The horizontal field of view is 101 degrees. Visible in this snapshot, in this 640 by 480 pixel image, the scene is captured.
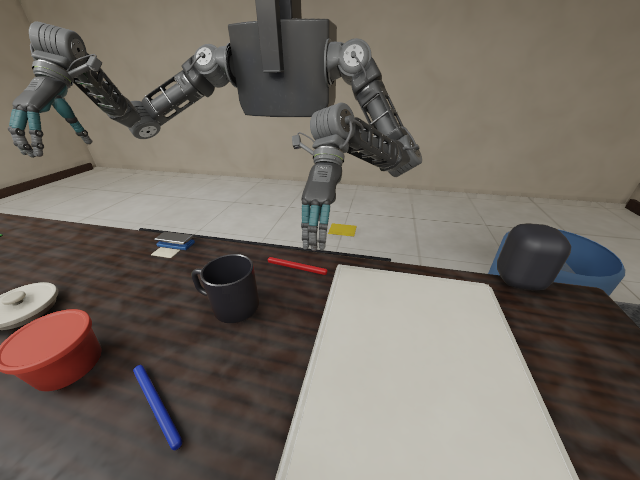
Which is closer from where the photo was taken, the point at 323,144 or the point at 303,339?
the point at 303,339

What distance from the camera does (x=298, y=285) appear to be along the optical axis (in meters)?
0.568

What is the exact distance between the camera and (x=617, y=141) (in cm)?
237.0

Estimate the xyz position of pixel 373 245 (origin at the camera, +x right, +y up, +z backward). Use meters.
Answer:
(0.413, -0.042, -2.034)

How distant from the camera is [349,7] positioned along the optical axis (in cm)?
231.0

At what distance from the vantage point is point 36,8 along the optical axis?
2.918m

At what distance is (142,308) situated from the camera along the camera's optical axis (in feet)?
1.697

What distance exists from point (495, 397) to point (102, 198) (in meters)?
3.699

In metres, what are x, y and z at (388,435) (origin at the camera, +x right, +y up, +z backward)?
(0.079, -0.225, -0.304)

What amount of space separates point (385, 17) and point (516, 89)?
4.328 ft

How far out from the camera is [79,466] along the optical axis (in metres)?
0.309

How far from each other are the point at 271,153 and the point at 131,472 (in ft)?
10.422

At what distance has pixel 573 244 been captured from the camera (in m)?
1.330

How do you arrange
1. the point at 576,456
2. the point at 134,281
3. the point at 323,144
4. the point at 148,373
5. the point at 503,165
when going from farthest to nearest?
the point at 503,165, the point at 134,281, the point at 323,144, the point at 148,373, the point at 576,456

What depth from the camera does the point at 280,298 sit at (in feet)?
1.758

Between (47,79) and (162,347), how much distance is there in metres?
0.630

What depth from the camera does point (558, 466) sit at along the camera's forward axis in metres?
0.278

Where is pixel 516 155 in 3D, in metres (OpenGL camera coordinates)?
(1.941, 0.835, -2.605)

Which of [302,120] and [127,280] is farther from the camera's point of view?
[302,120]

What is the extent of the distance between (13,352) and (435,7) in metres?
3.091

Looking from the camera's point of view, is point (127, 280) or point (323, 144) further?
point (127, 280)

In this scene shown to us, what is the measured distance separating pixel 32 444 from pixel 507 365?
24.79 inches

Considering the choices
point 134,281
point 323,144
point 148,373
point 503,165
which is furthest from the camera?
point 503,165
